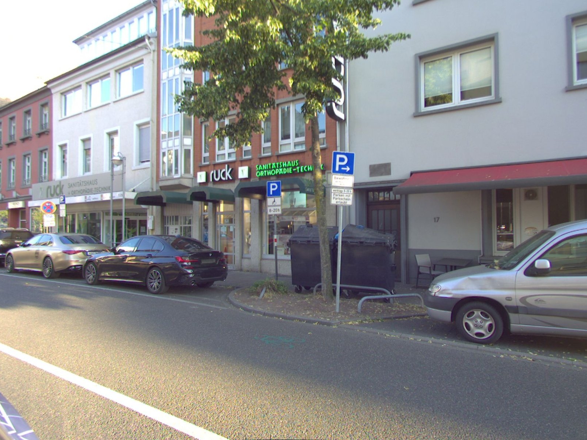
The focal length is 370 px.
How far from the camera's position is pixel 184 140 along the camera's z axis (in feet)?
48.0

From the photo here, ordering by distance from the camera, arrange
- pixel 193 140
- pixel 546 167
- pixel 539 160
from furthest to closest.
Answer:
pixel 193 140 → pixel 539 160 → pixel 546 167

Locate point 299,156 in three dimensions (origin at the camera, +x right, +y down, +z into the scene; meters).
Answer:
(0.19, -2.02, 12.04)

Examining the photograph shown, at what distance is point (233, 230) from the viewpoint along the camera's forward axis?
13.6 meters

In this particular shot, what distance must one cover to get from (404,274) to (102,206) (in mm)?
14399

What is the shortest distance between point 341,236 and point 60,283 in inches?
336

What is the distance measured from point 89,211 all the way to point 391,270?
53.1 ft

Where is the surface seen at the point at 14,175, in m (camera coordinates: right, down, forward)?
(-18.56, -2.86, 24.00)

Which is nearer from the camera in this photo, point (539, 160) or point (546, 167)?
point (546, 167)

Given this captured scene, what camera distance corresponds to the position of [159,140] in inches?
621

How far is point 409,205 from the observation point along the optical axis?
33.2ft

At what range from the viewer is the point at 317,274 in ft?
28.2

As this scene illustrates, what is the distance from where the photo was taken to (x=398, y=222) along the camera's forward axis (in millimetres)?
10586

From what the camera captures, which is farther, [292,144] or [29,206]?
[29,206]

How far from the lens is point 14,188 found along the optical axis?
23844mm

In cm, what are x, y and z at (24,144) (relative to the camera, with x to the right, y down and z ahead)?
(-1740, -474, 2329)

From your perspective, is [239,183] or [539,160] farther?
[239,183]

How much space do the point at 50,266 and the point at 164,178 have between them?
522 centimetres

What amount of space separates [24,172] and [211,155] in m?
17.0

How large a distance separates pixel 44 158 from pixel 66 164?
3.55 m

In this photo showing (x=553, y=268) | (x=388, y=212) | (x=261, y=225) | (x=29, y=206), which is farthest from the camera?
(x=29, y=206)

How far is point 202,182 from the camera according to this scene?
46.4ft

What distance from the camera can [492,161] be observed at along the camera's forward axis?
9.10 meters
